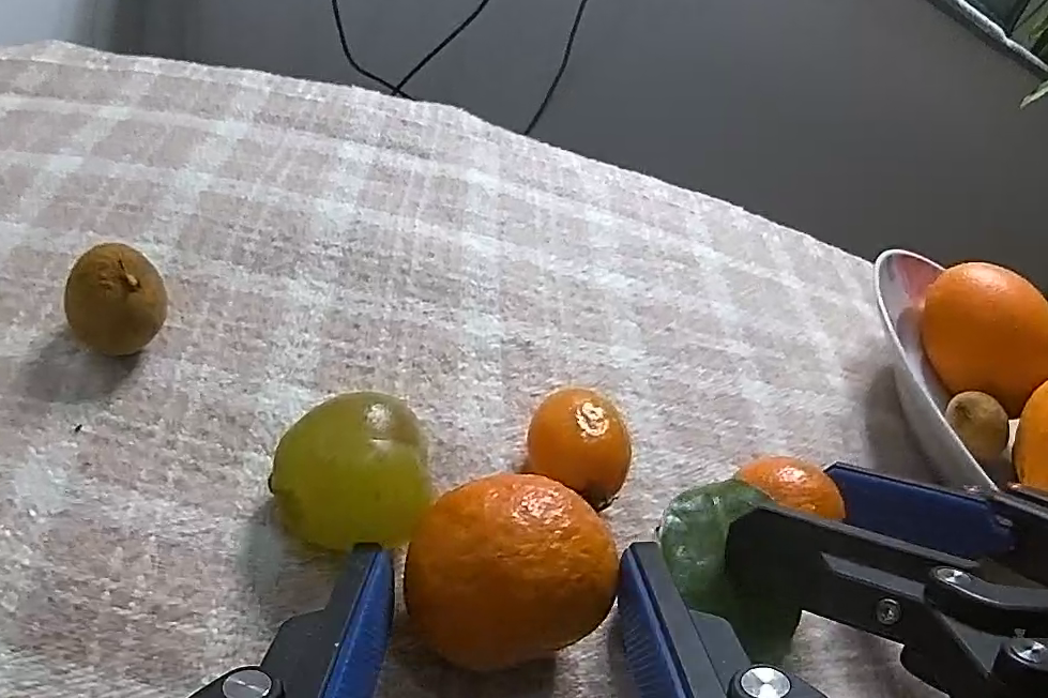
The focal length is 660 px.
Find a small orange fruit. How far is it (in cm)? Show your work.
Location: (510, 560)
Edge pixels: (404, 597), (613, 540)
Apparent span = sqrt((613 - 404)^2 + (597 - 540)^2) = 217 px
Real span: about 3.8 cm
Distance = focal length * real span / apparent span = 660 * 3.8 / 217 = 11.6 cm
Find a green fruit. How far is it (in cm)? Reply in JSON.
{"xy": [349, 479], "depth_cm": 11.9}
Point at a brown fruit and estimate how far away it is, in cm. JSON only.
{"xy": [118, 300], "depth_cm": 12.8}
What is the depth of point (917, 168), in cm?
59.3
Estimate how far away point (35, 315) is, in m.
0.136
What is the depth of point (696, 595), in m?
0.124
